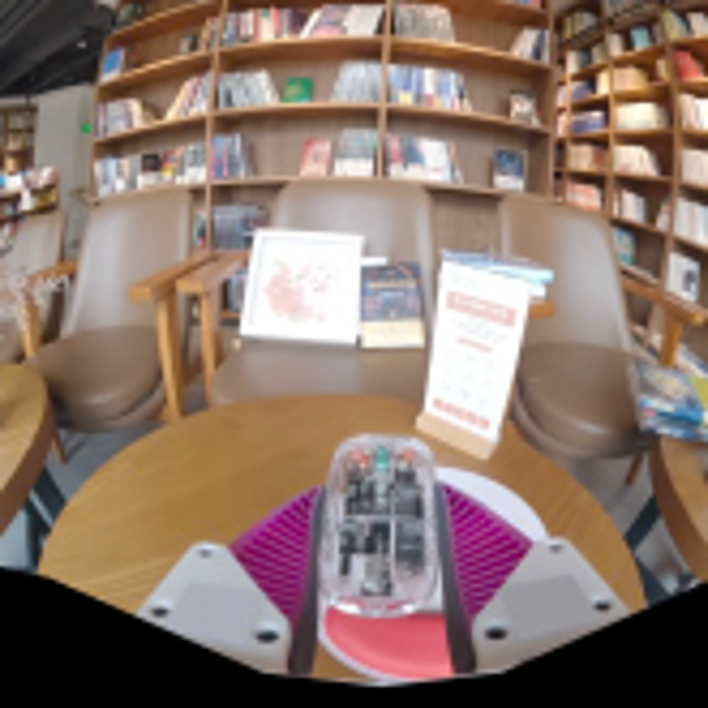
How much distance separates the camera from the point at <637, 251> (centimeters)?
229.1cm.
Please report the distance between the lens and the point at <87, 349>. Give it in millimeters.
880mm.
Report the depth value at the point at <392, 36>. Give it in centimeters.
133.2cm.
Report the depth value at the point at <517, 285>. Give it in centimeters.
34.9cm.
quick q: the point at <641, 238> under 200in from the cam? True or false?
True.
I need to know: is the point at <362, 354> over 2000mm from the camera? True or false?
False.
